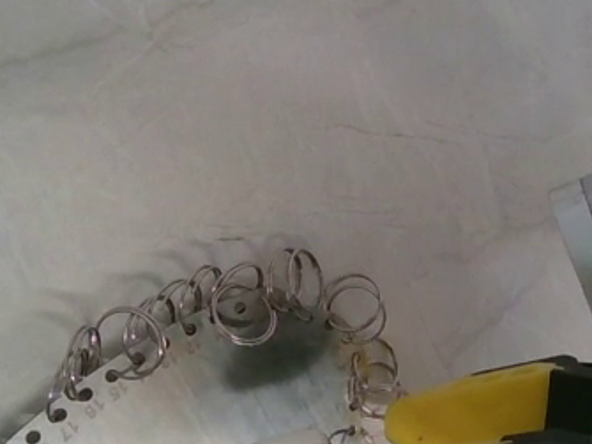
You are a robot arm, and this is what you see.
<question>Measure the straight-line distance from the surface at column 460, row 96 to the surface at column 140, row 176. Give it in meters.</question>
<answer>approximately 0.146 m</answer>
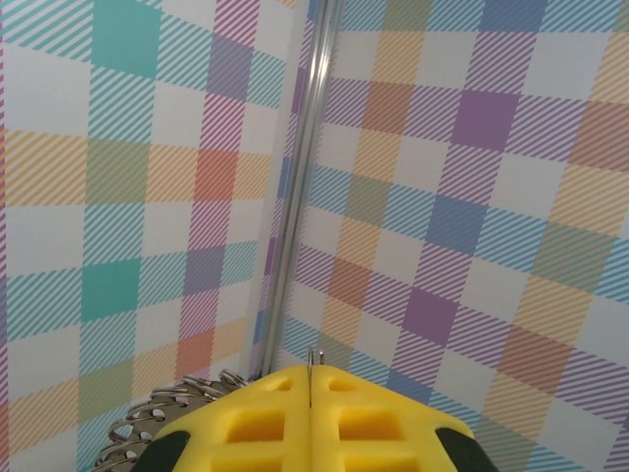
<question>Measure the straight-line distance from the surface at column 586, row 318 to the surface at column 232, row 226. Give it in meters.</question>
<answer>approximately 0.601 m</answer>
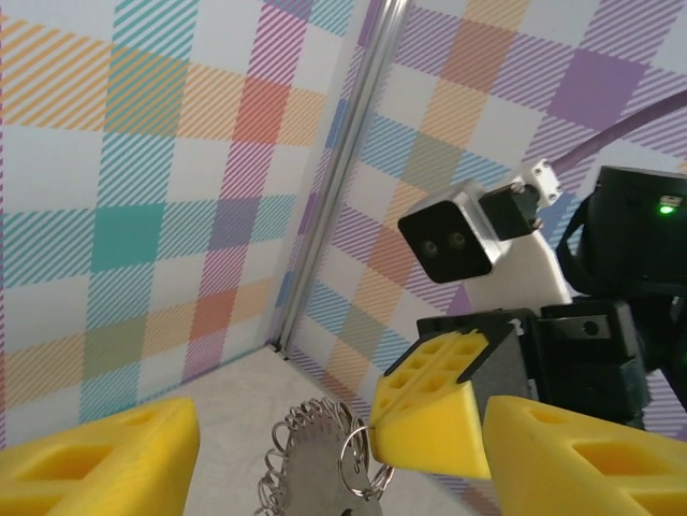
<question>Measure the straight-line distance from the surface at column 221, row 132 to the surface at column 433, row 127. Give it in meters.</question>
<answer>approximately 0.343 m</answer>
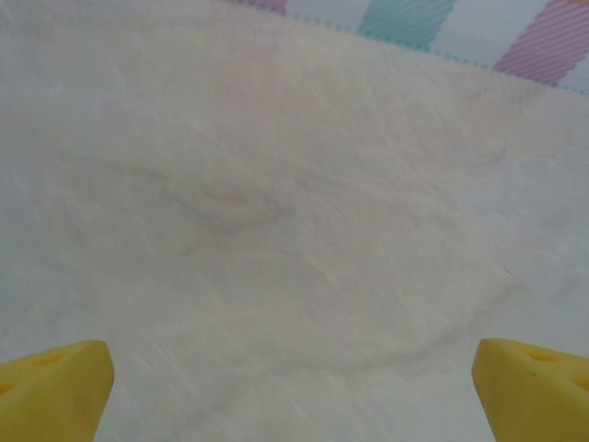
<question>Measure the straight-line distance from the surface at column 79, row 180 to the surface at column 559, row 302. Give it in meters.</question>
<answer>approximately 0.393 m</answer>
